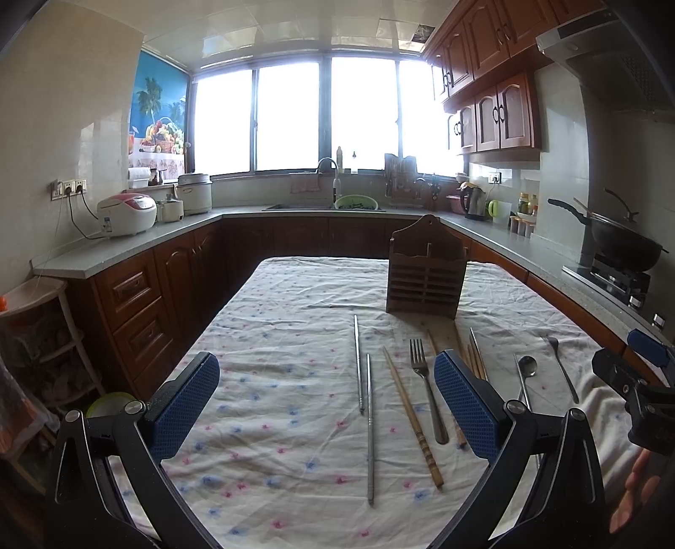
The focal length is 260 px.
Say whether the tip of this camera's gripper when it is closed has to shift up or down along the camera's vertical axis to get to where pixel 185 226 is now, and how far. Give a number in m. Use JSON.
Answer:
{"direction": "up", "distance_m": 0.301}

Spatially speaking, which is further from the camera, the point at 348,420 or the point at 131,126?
the point at 131,126

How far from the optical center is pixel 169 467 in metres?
0.17

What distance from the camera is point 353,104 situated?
6.407 feet

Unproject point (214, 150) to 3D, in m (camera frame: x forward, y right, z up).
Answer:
(2.148, -1.061, 1.218)

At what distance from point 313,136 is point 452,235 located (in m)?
2.03

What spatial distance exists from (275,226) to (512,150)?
1504mm

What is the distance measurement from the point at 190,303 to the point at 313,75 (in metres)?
2.16

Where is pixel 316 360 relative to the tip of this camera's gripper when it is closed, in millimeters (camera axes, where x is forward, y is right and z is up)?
(223, -11, -81)

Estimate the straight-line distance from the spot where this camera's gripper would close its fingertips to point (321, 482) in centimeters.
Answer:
15.6

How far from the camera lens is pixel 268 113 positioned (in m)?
2.02

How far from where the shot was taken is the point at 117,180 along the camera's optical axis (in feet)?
3.79

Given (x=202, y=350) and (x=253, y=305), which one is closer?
(x=202, y=350)

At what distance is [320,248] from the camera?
1640 millimetres

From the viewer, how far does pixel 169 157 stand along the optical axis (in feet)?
6.00

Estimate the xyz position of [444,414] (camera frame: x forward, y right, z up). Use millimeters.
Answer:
(249, 138, -158)

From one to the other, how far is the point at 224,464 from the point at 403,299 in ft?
1.32

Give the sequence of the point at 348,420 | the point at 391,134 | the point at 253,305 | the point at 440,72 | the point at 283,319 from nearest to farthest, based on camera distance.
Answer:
the point at 348,420 < the point at 283,319 < the point at 253,305 < the point at 440,72 < the point at 391,134

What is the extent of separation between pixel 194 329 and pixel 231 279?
524 mm

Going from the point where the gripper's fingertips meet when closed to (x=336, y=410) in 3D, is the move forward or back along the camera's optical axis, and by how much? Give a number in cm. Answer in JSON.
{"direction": "forward", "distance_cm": 13.7}

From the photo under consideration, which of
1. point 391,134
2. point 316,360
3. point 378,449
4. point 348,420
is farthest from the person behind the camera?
point 391,134

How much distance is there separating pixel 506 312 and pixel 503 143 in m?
1.15

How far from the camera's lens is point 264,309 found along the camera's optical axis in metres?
0.49

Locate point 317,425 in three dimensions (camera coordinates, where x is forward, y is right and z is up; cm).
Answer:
(24.6, -0.8, -15.8)

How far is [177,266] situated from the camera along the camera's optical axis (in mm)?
1160

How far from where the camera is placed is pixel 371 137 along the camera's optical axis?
6.682ft

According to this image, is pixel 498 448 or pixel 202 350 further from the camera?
pixel 202 350
